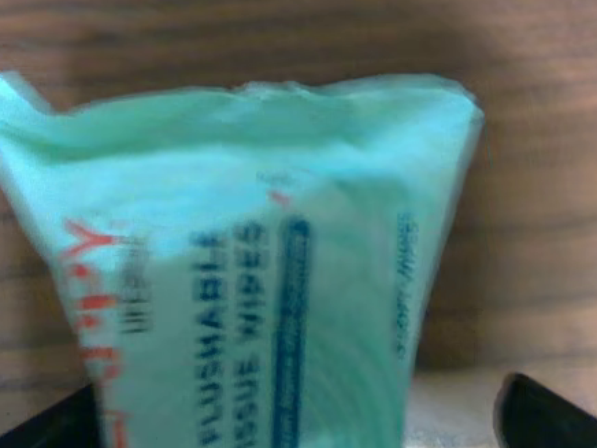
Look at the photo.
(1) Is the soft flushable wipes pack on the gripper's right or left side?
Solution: left
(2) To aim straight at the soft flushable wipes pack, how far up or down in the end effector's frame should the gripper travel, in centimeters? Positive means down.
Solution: -4.6
